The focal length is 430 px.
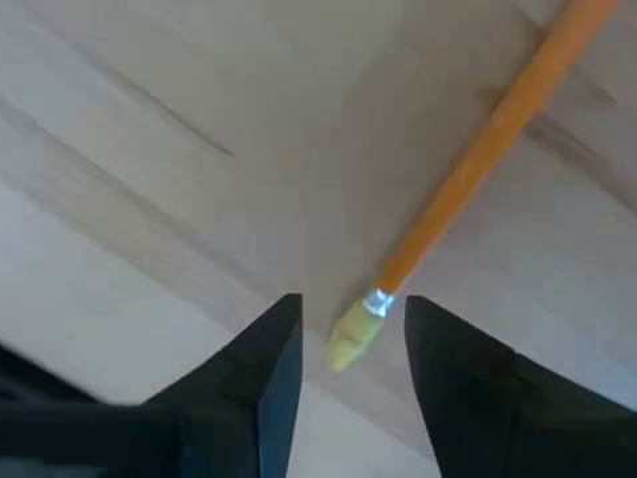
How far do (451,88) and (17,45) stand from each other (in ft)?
0.35

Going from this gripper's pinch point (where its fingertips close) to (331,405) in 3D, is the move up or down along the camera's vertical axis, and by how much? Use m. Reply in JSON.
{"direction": "down", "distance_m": 0.039}

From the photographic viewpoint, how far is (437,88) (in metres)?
0.10

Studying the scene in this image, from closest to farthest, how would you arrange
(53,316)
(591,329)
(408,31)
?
(408,31)
(591,329)
(53,316)

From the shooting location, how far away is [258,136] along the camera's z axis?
0.354 ft

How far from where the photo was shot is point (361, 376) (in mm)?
142

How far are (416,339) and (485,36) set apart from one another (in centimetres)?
6.6

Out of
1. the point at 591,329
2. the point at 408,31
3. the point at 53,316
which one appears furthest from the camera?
the point at 53,316

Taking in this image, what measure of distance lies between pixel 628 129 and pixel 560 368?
0.234ft

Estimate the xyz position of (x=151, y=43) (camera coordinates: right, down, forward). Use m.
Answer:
(-0.039, -0.046, 0.101)

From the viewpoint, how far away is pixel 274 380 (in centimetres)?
6.1

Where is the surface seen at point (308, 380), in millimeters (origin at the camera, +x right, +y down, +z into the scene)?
(-3, 48, 145)

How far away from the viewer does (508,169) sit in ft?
0.34

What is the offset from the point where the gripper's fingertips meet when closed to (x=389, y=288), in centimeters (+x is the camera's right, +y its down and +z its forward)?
(0.9, -0.4, 1.4)

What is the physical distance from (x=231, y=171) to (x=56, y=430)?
0.282 feet

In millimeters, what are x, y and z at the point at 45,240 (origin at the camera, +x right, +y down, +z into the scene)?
(-85, 1, 133)

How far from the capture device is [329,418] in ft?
0.50

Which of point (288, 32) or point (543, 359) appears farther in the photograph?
point (543, 359)

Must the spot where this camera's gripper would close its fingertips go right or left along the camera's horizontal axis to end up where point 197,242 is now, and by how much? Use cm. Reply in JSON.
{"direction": "left", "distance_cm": 4.6}

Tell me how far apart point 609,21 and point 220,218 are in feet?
0.33

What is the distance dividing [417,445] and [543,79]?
125mm

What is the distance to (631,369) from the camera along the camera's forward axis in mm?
125

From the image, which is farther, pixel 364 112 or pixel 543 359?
pixel 543 359

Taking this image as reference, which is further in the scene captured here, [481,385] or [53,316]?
[53,316]

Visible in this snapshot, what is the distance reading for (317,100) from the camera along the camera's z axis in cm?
10.2

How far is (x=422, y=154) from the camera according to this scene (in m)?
0.10

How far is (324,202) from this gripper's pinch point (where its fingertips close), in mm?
30
